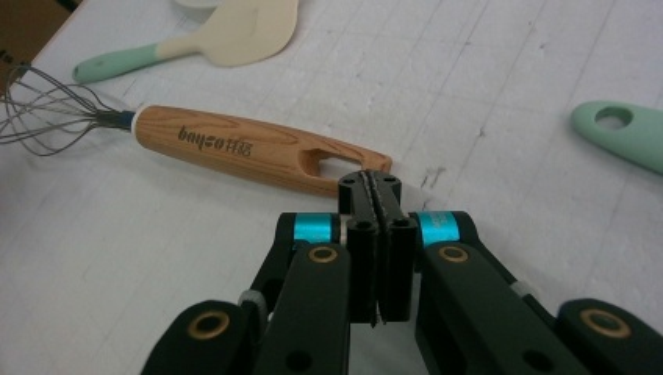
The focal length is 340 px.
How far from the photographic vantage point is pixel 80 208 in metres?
0.19

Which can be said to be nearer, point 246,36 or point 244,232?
point 244,232

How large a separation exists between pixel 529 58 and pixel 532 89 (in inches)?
0.51

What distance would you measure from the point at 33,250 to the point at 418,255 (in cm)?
22.0

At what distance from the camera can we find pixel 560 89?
0.10 meters

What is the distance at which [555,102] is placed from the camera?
0.337 ft

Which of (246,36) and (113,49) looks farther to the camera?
(113,49)

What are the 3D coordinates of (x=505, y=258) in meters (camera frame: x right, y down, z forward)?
(0.047, 0.019, 0.091)

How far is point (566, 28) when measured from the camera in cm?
11.2

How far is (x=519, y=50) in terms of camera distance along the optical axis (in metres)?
0.12

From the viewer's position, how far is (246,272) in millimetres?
123

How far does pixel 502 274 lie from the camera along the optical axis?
0.223 feet

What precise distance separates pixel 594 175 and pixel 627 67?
0.120 ft

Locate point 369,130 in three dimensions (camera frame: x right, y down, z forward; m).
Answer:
(0.014, -0.021, 0.128)

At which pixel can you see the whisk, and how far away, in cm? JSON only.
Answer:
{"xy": [235, 144], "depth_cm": 13.0}

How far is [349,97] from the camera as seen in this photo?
0.456 feet

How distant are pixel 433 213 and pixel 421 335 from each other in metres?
0.03

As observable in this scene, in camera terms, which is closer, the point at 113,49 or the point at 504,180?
the point at 504,180
